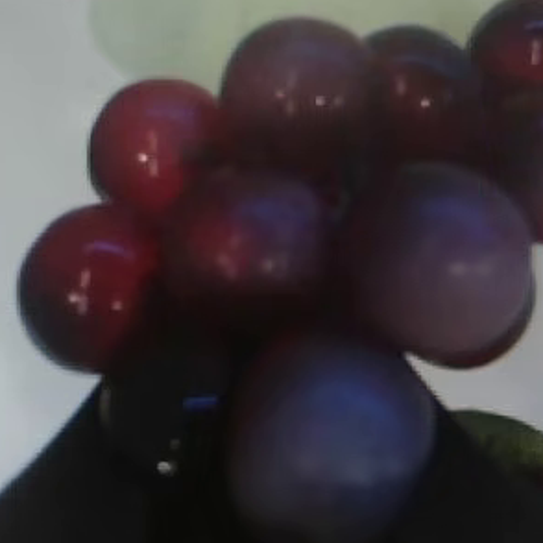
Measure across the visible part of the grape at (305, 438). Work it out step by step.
Actual size ≈ 1.7 cm
Edge pixels: (237, 403), (409, 493)
Apparent size = √((409 - 237)² + (493 - 403)²) = 194 px
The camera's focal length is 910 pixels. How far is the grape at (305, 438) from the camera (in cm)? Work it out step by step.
Distance from the camera = focal length · actual size / apparent size = 910 · 1.7 / 194 = 8.0 cm
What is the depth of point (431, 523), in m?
0.073
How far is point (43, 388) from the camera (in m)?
0.350
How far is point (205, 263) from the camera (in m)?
0.092
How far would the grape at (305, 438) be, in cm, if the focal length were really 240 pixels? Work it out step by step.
Distance from the camera = focal length · actual size / apparent size = 240 · 1.7 / 194 = 2.1 cm
